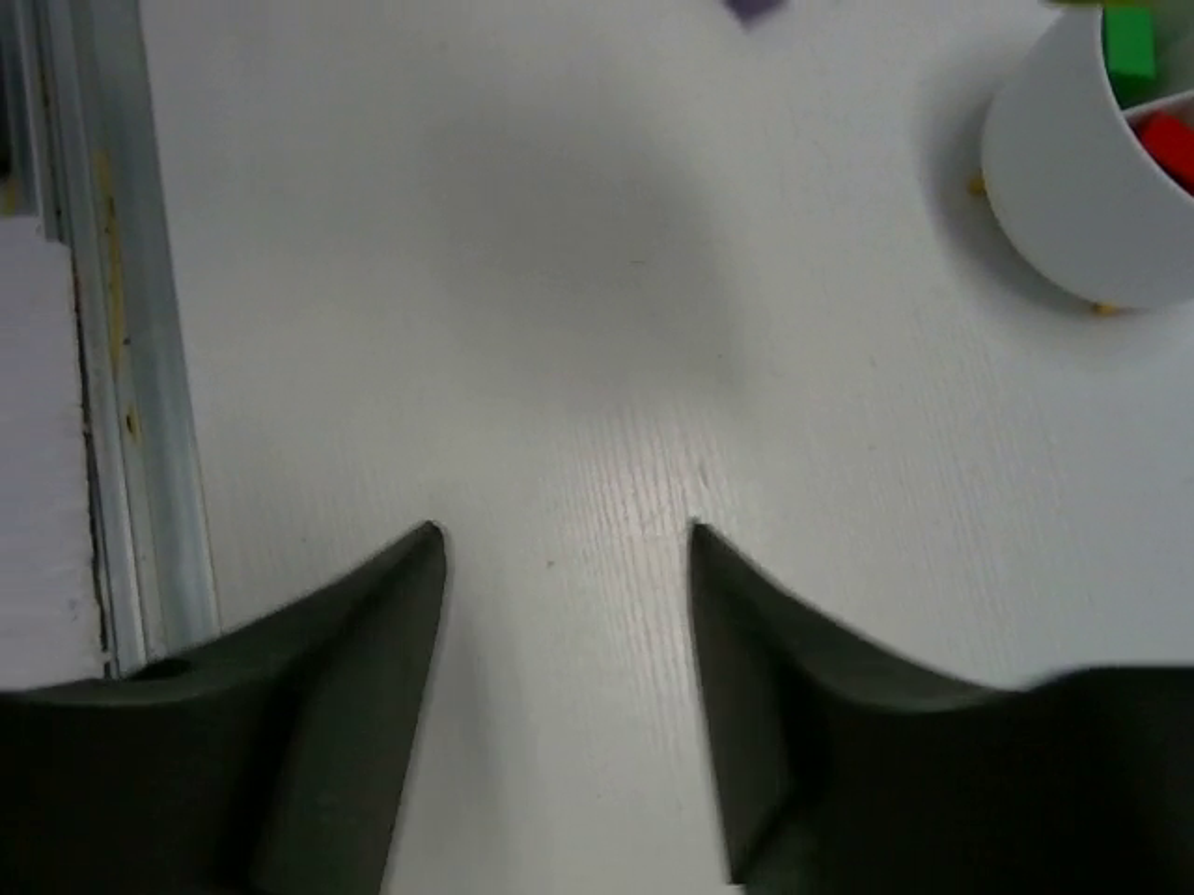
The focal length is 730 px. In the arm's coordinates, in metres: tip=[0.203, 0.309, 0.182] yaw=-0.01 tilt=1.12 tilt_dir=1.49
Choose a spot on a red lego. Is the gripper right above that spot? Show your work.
Red lego: pixel (1166, 135)
Going straight down, the gripper lands at: (527, 586)
Error right in the picture ≈ 0.239 m
Error up in the picture ≈ 0.172 m
Picture right, in the arm's axes = (cos(yaw), sin(yaw)) = (cos(-0.01), sin(-0.01)) = (1.000, -0.010)
Picture up, in the arm's axes = (-sin(yaw), cos(yaw)) = (0.010, 1.000)
Move = error right × picture right + error up × picture up = 0.239 × (1.000, -0.010) + 0.172 × (0.010, 1.000) = (0.241, 0.170) m
New position = tip + move = (0.203, 0.309) + (0.241, 0.170) = (0.444, 0.479) m
Distance to move = √(0.241² + 0.170²) = 0.295 m
Lined up (within 0.02 m)? 0.295 ≥ 0.02, so no
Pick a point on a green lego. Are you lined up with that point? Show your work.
Green lego: pixel (1129, 38)
Going straight down, the gripper lands at: (527, 586)
Error right in the picture ≈ 0.229 m
Error up in the picture ≈ 0.214 m
Picture right, in the arm's axes = (cos(yaw), sin(yaw)) = (cos(-0.01), sin(-0.01)) = (1.000, -0.010)
Picture up, in the arm's axes = (-sin(yaw), cos(yaw)) = (0.010, 1.000)
Move = error right × picture right + error up × picture up = 0.229 × (1.000, -0.010) + 0.214 × (0.010, 1.000) = (0.231, 0.212) m
New position = tip + move = (0.203, 0.309) + (0.231, 0.212) = (0.434, 0.521) m
Distance to move = √(0.231² + 0.212²) = 0.314 m
Lined up (within 0.02 m)? 0.314 ≥ 0.02, so no
